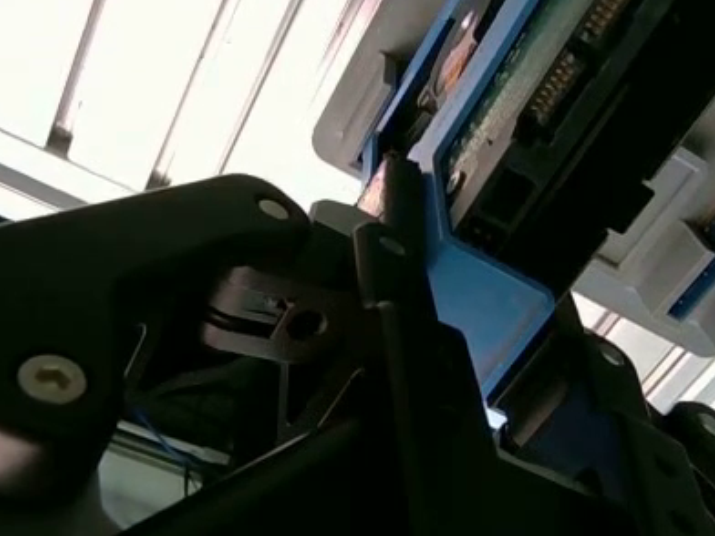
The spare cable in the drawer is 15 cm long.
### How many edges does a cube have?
12 edges

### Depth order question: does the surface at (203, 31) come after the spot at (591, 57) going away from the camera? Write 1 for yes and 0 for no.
1

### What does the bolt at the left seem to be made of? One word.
Metal

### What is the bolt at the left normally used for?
Fastening parts together

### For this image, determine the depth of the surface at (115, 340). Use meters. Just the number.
0.077

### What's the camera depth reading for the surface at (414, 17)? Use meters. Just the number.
0.252

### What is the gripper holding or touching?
A blue-framed electronic part

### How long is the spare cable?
15 cm

